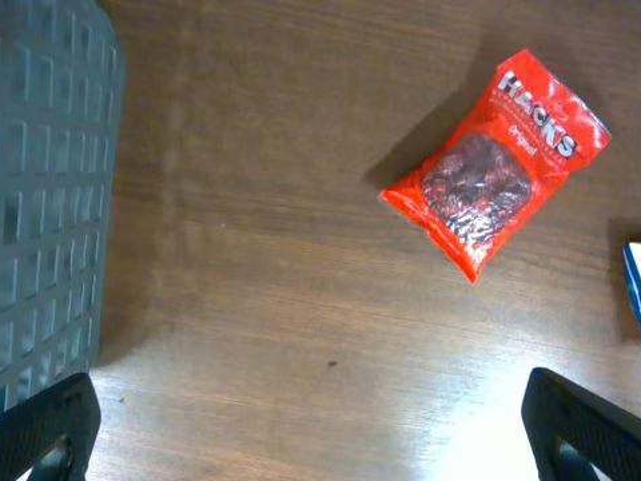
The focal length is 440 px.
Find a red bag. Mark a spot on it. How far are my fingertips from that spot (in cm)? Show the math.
Where the fingertips would meet: pixel (309, 394), depth ≈ 9.5 cm
Red bag: pixel (530, 135), depth ≈ 35.2 cm
Forward = object depth − fingertip depth = 35.2 − 9.5 = 25.7 cm
Right of the fingertips ≈ 17.8 cm
Down from the fingertips ≈ -12.0 cm
Distance = √(forward² + right² + down²) = √(25.7² + 17.8² + (-12.0)²) = 33.5 cm
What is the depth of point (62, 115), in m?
0.268
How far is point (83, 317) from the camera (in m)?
0.360
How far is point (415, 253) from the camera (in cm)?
39.3
